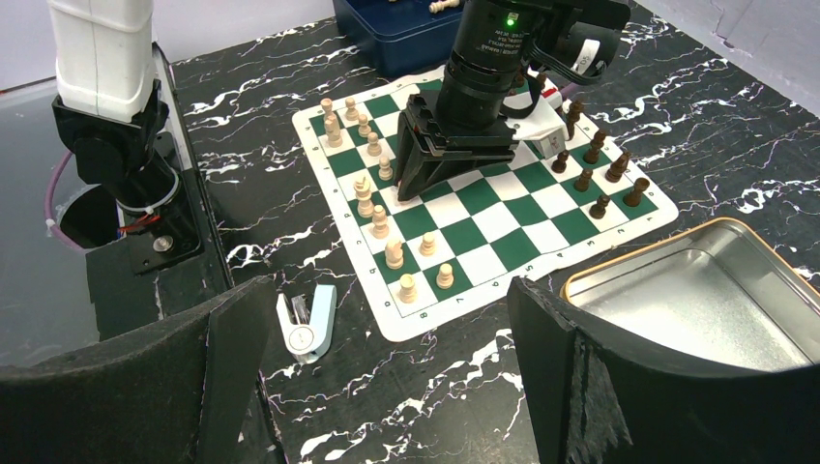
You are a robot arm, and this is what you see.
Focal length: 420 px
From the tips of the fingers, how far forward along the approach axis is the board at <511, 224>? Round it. 8 in along the approach axis.
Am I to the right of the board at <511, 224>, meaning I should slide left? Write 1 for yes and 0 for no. 0
